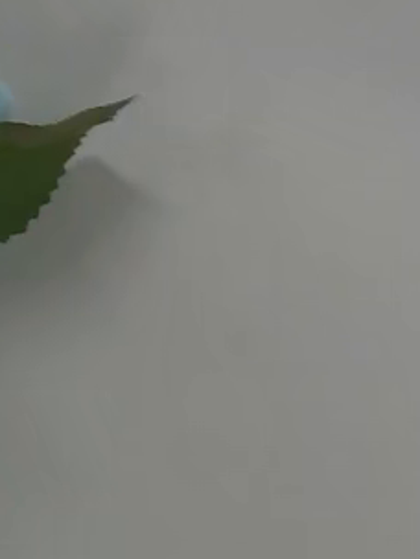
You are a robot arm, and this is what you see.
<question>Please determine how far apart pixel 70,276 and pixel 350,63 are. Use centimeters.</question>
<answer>12.8cm</answer>
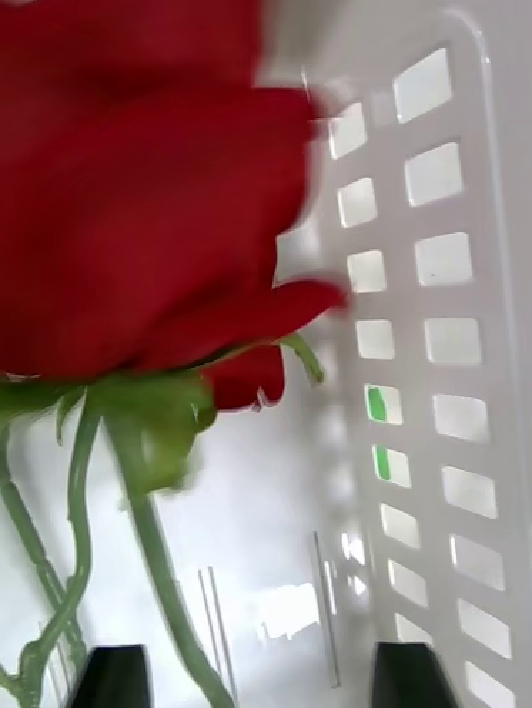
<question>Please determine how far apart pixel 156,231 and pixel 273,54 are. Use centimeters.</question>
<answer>8.1cm</answer>
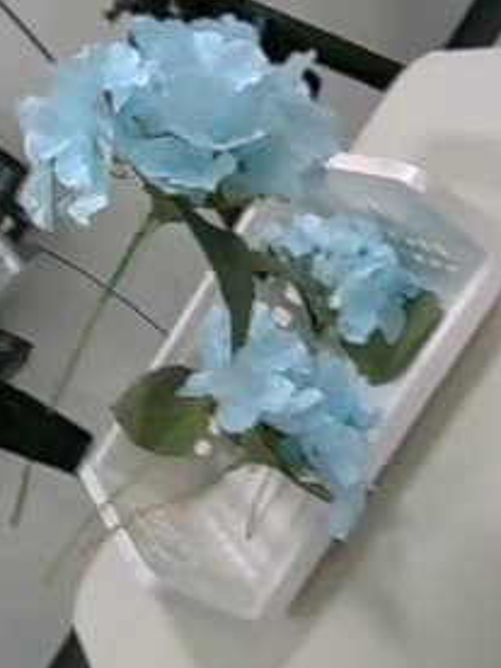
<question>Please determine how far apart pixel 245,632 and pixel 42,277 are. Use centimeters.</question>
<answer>175.4cm</answer>
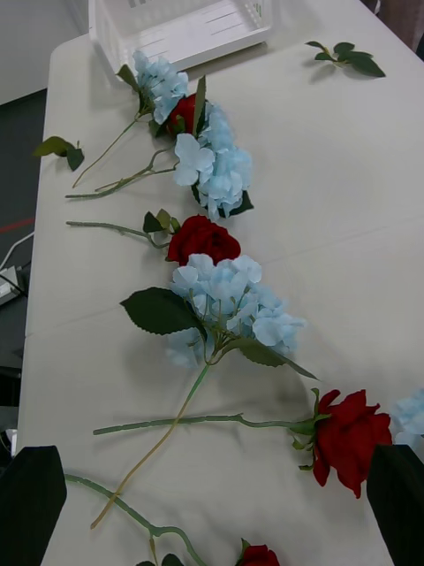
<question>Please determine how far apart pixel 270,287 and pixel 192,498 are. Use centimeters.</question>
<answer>25.3cm</answer>
